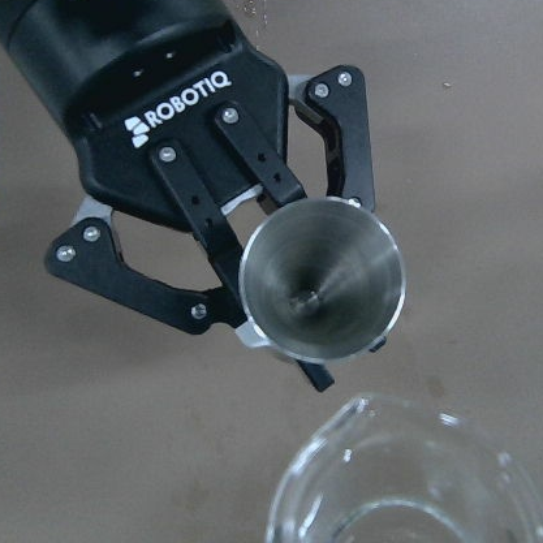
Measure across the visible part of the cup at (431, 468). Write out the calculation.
True size ≈ 14.2 cm
Opposite edges: (288, 468), (520, 468)
Apparent size = 520 - 288 = 232 px
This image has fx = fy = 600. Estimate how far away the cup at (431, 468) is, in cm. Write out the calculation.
Distance from the camera = focal length × true size / apparent size = 600 × 14.2 / 232 = 36.7 cm
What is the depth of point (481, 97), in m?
0.478
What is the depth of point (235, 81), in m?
0.214
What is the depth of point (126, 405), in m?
0.369
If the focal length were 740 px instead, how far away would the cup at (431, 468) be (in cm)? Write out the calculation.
Distance from the camera = focal length × true size / apparent size = 740 × 14.2 / 232 = 45.3 cm
